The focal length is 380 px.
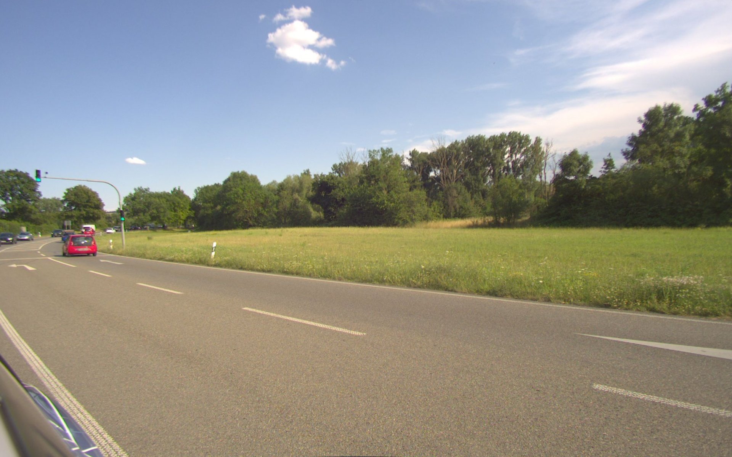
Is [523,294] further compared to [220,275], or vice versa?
[220,275]

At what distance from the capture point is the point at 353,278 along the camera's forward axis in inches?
441

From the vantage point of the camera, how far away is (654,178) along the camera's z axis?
33.7m

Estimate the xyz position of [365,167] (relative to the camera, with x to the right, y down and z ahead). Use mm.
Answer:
(929, -10941, 71495)

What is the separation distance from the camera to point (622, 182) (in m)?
36.0

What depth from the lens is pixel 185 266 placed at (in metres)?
17.7

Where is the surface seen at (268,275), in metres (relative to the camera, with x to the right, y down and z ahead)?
(-3.16, 1.62, 13.04)

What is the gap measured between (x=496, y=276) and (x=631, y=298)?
3.02 metres

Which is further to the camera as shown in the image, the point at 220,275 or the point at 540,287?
the point at 220,275

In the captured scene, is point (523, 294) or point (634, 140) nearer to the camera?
point (523, 294)

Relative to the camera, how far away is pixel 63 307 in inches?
312

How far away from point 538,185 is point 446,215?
19.8 meters

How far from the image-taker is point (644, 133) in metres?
38.6

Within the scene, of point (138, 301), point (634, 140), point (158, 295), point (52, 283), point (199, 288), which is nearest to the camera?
point (138, 301)

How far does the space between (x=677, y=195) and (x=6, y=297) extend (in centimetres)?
4247

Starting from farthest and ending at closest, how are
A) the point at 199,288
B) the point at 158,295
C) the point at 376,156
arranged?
the point at 376,156 > the point at 199,288 > the point at 158,295

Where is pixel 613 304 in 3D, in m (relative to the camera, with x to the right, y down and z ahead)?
(4.55, 1.36, 6.83)

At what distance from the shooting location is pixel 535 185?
3125 inches

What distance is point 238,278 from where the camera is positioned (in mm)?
12489

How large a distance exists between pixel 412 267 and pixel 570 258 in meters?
5.37

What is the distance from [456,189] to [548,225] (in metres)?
39.4

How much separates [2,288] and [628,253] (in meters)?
20.0

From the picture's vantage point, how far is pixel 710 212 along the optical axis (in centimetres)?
3061
